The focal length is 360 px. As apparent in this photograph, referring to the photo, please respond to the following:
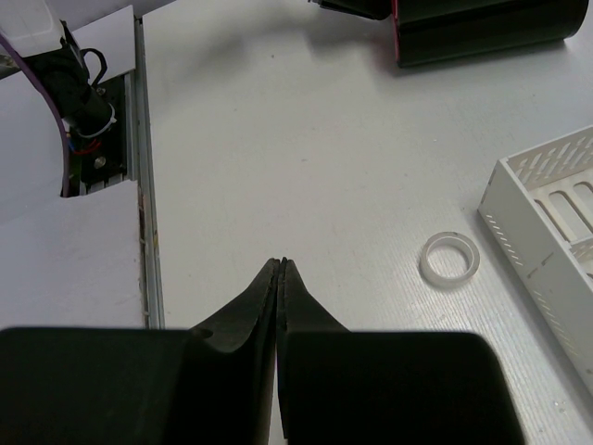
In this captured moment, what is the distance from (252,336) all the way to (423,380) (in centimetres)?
4.8

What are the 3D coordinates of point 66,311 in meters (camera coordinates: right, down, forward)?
(-0.281, 0.101, 0.438)

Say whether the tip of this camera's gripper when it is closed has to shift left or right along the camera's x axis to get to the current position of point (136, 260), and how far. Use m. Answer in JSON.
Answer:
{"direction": "left", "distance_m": 0.190}

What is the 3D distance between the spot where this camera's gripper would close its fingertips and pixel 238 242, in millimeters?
279

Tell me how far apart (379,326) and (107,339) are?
335mm

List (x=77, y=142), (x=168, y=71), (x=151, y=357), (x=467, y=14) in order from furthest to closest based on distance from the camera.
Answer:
1. (x=168, y=71)
2. (x=77, y=142)
3. (x=467, y=14)
4. (x=151, y=357)

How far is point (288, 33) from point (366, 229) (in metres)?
0.352

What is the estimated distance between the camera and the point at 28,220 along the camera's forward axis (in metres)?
0.523

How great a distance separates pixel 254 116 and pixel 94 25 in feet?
1.512

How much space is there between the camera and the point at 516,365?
0.303m

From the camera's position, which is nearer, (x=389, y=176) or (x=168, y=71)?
(x=389, y=176)

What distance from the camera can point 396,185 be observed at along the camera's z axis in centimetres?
40.0

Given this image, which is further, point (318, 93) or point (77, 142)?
point (77, 142)

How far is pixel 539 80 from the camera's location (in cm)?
40.8

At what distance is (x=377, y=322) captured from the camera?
1.136ft

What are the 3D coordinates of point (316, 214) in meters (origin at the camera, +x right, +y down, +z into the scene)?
(0.022, -0.015, 0.411)

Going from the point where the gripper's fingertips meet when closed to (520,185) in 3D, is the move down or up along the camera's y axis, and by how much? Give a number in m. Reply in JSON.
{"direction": "up", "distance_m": 0.049}

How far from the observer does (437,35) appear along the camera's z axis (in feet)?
1.339

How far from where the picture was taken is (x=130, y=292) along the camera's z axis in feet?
1.394

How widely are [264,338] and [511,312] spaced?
0.320 metres

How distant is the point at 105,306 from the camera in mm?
426

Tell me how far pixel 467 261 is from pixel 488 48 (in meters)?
0.257

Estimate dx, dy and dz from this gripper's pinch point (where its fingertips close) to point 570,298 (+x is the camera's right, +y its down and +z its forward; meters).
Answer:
(0.206, 0.035, 0.112)

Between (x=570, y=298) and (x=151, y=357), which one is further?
(x=570, y=298)

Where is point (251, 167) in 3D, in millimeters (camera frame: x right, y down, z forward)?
(-58, -77, 463)

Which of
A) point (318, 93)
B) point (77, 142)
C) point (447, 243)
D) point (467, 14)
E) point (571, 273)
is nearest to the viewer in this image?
point (571, 273)

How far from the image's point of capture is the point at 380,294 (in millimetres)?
356
